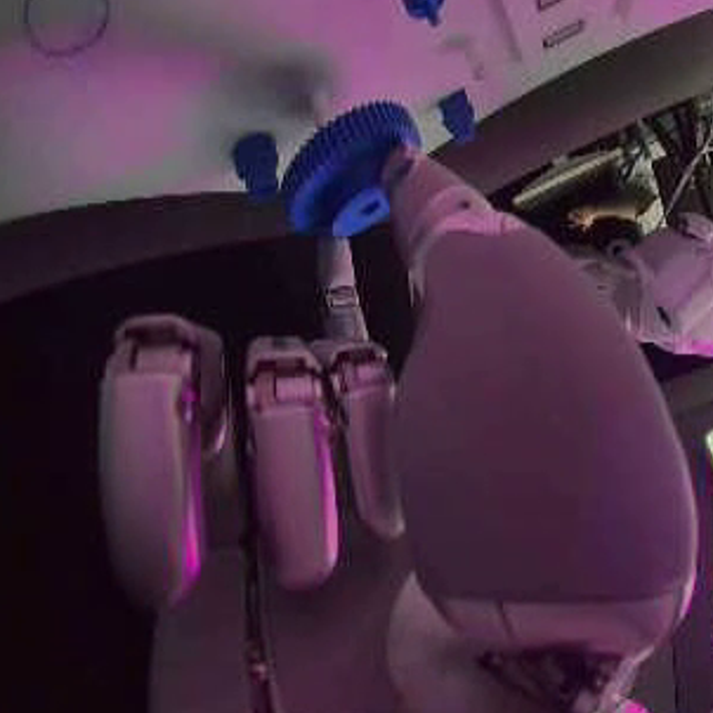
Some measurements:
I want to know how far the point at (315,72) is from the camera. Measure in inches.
4.4 inches.
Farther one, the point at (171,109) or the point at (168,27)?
The point at (171,109).
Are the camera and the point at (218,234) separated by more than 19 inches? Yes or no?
No.
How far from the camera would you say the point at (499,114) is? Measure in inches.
8.3 inches.
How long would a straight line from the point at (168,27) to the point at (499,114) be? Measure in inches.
9.6 inches.
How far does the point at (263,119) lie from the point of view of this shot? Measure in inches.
5.0 inches.
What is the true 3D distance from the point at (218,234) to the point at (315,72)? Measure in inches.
6.4 inches.
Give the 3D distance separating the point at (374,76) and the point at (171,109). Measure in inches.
3.5 inches.
